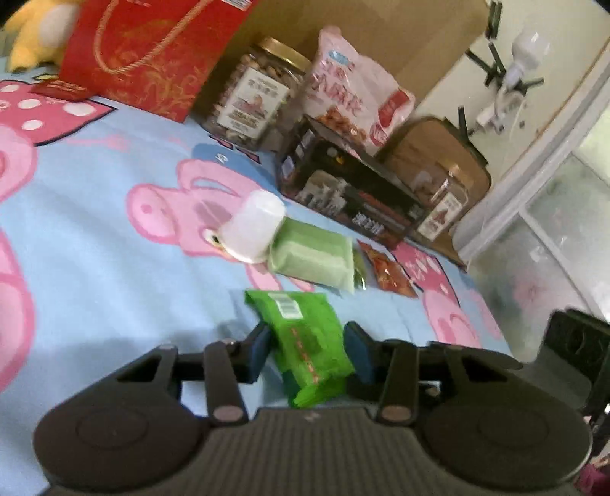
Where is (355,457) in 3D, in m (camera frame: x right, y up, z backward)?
(0.009, -0.038, -0.046)

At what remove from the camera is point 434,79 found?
0.444 metres

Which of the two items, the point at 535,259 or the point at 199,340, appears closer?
the point at 199,340

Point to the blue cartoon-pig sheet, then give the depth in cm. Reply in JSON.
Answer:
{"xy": [95, 248], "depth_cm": 12.5}

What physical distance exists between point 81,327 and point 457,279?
610 mm

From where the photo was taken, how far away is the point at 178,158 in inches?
9.37

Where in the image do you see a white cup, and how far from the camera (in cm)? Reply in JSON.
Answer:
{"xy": [256, 229], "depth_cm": 19.3}

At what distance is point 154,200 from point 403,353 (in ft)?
0.615

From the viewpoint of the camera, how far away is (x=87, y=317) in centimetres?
10.2

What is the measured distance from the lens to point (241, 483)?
0.038 meters

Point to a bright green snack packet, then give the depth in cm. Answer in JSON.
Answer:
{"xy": [305, 336], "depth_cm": 15.9}

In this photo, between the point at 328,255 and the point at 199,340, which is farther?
the point at 328,255

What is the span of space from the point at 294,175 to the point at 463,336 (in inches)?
12.67

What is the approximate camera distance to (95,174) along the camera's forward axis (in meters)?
0.155

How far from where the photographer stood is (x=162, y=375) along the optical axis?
7.2 centimetres

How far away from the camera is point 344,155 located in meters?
0.298

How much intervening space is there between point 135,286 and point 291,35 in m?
0.436

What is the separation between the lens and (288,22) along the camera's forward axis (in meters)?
0.326

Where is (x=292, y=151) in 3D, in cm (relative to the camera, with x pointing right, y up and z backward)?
(-2.3, 13.3, -32.3)

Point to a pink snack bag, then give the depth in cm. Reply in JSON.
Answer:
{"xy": [351, 84], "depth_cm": 38.0}

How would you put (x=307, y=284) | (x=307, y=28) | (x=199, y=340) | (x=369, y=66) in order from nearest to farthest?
(x=199, y=340) < (x=307, y=284) < (x=307, y=28) < (x=369, y=66)

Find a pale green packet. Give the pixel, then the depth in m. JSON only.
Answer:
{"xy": [313, 260], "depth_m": 0.219}
